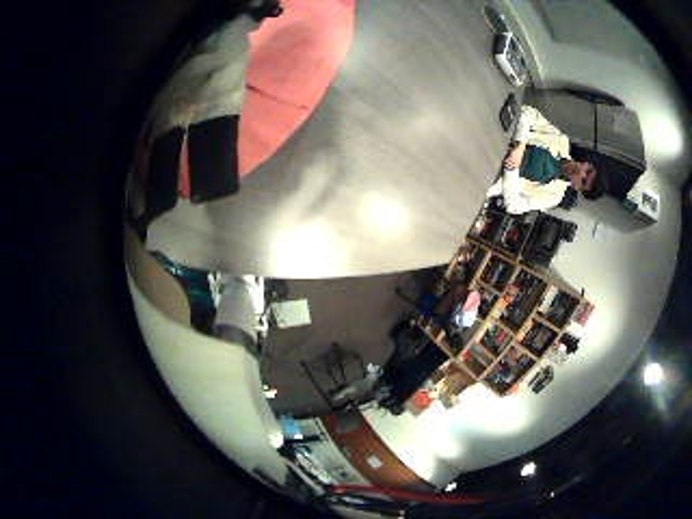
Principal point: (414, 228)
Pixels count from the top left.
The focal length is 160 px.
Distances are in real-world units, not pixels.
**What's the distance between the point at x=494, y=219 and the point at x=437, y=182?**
190 cm

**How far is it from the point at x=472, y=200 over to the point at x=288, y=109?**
48 cm

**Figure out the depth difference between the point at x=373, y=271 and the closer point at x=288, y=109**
24 cm

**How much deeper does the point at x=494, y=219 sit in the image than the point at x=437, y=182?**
162 cm

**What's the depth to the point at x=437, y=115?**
29 cm

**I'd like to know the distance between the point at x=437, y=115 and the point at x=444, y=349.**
237 cm

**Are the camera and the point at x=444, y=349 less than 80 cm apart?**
No

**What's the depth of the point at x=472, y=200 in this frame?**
48 cm

